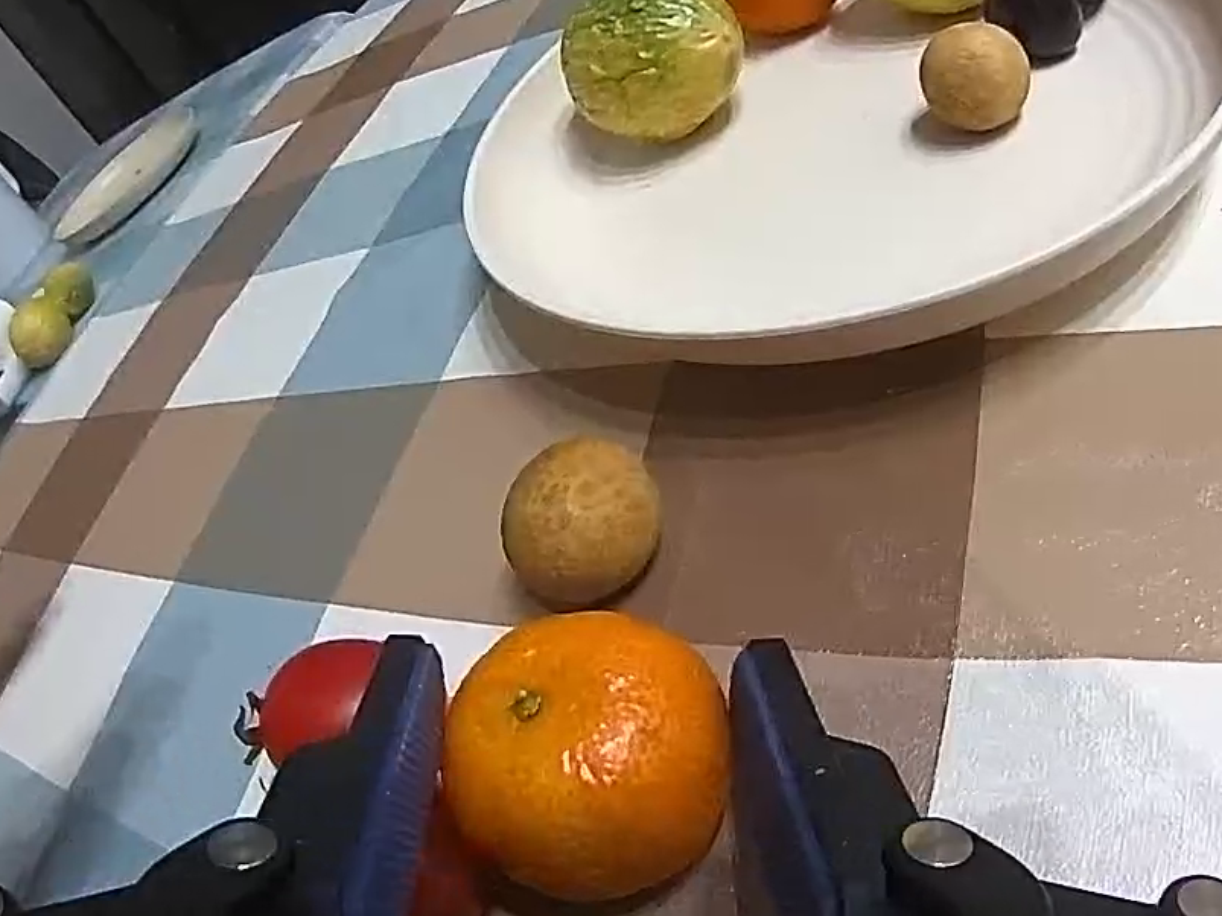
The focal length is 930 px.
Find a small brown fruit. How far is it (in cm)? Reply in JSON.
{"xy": [580, 524], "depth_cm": 15.4}
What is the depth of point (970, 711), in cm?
12.4
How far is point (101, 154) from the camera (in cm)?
116.4
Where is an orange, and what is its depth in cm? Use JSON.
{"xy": [591, 755], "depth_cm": 11.3}
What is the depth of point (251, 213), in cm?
38.9
